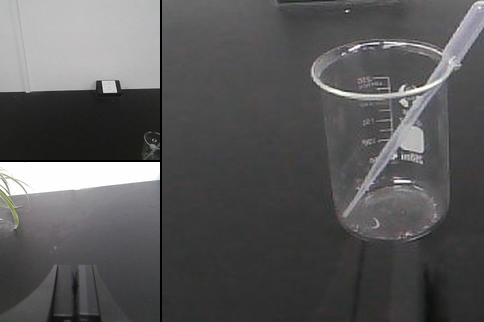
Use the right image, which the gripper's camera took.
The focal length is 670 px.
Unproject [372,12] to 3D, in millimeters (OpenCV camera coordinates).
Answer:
(53, -164, 730)

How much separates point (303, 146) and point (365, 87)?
0.328ft

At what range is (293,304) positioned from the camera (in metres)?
0.349

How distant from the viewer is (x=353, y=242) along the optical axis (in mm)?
385

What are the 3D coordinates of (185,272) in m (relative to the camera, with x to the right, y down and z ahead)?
(-0.072, 0.060, 0.384)

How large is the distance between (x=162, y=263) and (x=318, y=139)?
5.83 inches

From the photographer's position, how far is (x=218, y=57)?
66.1cm

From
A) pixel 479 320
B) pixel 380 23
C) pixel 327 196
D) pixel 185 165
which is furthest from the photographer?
pixel 380 23

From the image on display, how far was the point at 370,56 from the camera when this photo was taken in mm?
395

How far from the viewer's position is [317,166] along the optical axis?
461 millimetres

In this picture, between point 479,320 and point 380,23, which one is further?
point 380,23

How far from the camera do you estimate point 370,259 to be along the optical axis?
0.341ft

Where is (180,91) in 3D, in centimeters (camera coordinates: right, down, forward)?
(-12.1, -6.1, 60.0)

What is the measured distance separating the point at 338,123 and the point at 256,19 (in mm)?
423

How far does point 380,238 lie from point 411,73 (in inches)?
3.87

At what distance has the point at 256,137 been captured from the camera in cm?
50.8

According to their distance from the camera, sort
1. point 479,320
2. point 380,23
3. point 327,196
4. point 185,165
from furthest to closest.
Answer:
1. point 380,23
2. point 185,165
3. point 327,196
4. point 479,320

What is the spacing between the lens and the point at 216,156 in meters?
0.491

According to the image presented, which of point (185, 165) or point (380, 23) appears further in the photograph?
point (380, 23)

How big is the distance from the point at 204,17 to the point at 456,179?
444mm

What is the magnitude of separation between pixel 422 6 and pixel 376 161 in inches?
16.78

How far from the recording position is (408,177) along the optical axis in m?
0.362
